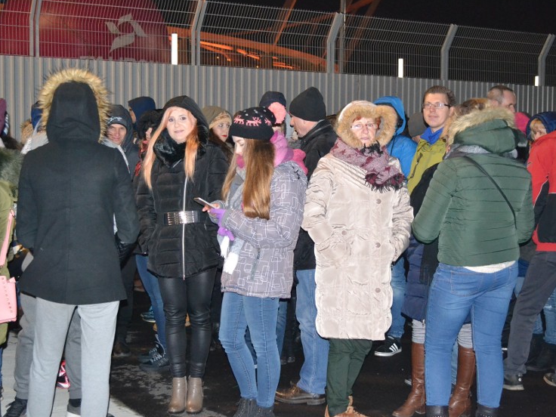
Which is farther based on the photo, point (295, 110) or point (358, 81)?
point (358, 81)

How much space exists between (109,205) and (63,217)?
25cm

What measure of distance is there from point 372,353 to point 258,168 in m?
2.72

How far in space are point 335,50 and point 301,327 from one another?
25.2 ft

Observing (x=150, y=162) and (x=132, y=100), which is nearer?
(x=150, y=162)

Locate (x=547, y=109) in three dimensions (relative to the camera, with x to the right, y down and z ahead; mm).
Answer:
(5036, -1844, 13640)

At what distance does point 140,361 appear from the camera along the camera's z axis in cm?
599

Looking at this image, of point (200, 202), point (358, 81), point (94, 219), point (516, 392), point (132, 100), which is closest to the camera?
point (94, 219)

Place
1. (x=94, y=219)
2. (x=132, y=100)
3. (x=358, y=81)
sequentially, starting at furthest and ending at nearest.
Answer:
(x=358, y=81), (x=132, y=100), (x=94, y=219)

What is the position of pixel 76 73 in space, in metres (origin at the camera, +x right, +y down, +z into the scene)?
(-1.13, -0.76, 4.10)

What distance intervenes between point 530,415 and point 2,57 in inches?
331

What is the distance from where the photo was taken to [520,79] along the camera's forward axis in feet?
44.2

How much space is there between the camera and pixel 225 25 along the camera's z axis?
11.0m

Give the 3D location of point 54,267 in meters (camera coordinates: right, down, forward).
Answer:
(-1.13, 0.30, 3.68)

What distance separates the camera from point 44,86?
4.09m

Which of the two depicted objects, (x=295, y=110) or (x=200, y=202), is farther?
(x=295, y=110)

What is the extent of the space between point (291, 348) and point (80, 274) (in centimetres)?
280

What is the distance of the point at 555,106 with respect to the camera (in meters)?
14.0

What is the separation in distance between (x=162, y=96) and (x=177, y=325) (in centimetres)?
689

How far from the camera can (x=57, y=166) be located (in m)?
3.70

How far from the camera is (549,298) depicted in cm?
588

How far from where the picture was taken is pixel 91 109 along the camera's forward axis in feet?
12.7

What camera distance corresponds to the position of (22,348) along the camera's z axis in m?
4.64
